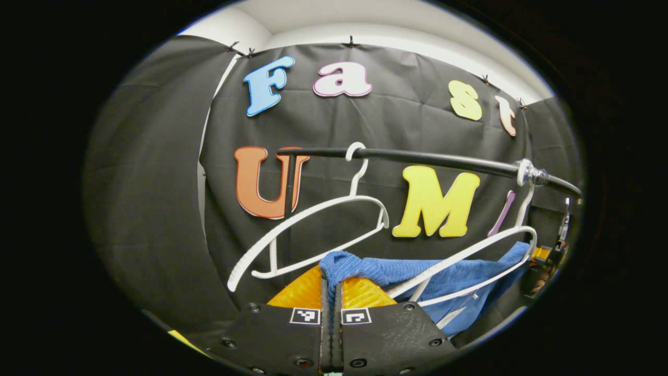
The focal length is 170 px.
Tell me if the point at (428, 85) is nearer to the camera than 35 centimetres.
No.

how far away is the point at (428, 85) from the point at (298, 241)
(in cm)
86.0

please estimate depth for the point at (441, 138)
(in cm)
47.8

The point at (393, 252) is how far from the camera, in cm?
53.5

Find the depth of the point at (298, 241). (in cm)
55.2

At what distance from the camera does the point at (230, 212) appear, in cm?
56.2

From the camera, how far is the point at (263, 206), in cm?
54.7

